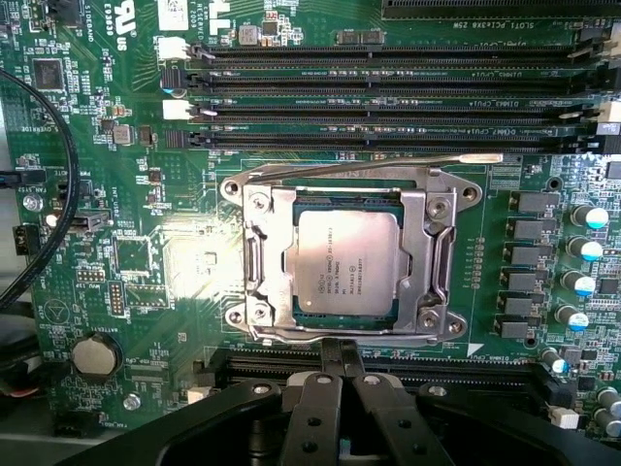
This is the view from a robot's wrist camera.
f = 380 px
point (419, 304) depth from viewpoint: 155 mm.
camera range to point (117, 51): 148 mm.
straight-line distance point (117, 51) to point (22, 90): 44 mm.
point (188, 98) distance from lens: 142 mm.
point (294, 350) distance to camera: 168 mm.
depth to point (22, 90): 154 mm.
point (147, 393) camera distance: 180 mm.
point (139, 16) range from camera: 144 mm.
